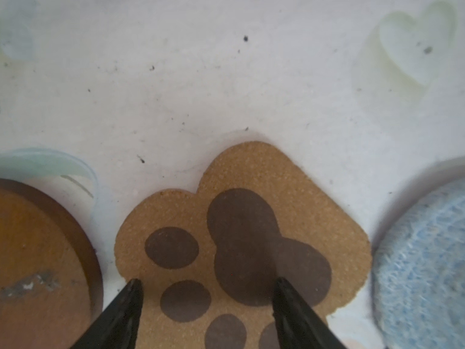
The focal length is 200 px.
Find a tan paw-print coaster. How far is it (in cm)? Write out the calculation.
Location: (208, 246)
Edge pixels: (156, 193), (273, 321)
Size in the image = sqrt((273 - 156)**2 + (321 - 193)**2) = 173 px
Real size ~ 8.1 cm
Depth = focal length * real size / size in the image = 200 * 8.1 / 173 = 9.4 cm
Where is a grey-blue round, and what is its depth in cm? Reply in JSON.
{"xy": [440, 254], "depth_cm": 9.4}
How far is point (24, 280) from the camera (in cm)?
9.5
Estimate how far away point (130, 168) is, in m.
0.100
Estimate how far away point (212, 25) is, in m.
0.093
